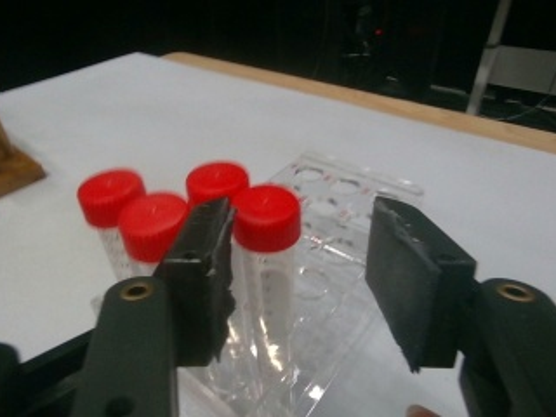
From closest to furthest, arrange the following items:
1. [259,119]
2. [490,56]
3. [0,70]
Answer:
[259,119] < [0,70] < [490,56]

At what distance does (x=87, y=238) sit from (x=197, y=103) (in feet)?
0.902

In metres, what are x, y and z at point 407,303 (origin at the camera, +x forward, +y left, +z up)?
(0.081, -0.027, -0.020)

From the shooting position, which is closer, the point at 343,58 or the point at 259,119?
the point at 259,119

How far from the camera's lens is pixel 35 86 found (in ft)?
1.909

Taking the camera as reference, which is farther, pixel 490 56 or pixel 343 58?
pixel 343 58

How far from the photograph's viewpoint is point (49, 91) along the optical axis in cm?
56.1

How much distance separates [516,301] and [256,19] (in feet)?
5.669

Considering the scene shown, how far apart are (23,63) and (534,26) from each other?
6.261 feet

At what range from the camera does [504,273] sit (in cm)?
25.4

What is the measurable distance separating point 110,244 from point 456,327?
0.103 meters

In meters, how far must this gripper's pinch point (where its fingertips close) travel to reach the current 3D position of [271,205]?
0.015

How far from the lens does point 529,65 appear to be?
1.472 meters

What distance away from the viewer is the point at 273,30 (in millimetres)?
1587

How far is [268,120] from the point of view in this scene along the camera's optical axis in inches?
17.83

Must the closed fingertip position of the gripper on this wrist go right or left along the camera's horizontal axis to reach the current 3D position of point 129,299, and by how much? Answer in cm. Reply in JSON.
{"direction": "left", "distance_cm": 3.0}

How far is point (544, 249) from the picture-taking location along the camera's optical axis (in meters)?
0.271

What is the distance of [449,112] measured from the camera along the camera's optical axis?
0.504 meters

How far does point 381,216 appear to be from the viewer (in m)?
0.093

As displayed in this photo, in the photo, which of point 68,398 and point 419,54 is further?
point 419,54

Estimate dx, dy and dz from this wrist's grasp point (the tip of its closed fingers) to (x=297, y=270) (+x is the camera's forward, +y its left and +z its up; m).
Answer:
(0.058, -0.004, -0.021)

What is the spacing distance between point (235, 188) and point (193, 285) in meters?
0.052

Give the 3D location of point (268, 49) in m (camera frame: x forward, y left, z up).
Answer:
(1.639, 0.043, 0.693)

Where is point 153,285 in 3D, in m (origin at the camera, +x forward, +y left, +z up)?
(0.067, 0.022, -0.014)

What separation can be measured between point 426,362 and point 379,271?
0.95 inches

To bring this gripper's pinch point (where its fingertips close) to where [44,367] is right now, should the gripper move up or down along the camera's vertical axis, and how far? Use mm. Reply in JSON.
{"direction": "down", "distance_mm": 20}

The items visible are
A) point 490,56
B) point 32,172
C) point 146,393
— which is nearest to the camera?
point 146,393
